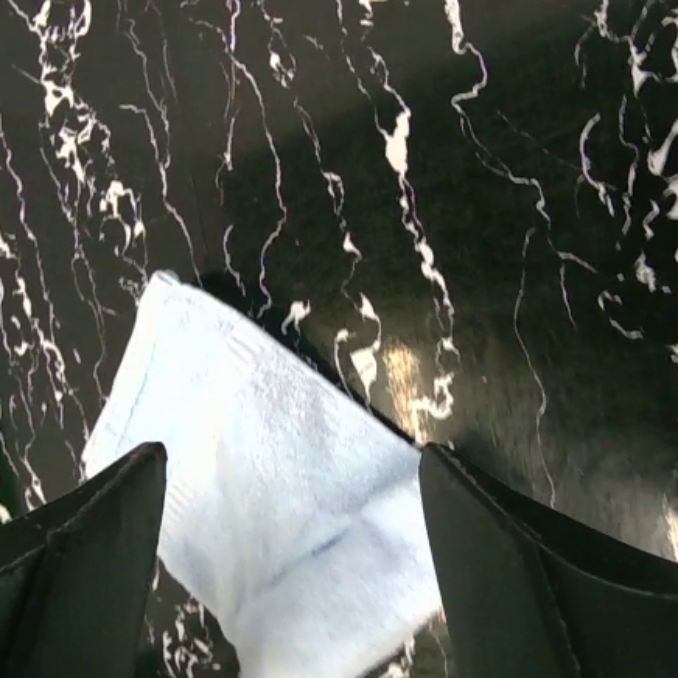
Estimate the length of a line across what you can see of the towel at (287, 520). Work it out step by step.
Real size: about 24.0 cm
Edge pixels: (146, 290), (375, 664)
Size in the image = sqrt((375 - 146)^2 + (664 - 290)^2) = 439 px
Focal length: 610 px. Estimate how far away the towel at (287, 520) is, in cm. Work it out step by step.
Distance from the camera = focal length * real size / size in the image = 610 * 24.0 / 439 = 33.3 cm
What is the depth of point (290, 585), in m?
0.33
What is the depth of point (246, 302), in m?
0.35
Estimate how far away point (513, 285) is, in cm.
27.5
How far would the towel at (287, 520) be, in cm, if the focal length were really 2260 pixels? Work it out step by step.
Distance from the camera = focal length * real size / size in the image = 2260 * 24.0 / 439 = 123.6 cm
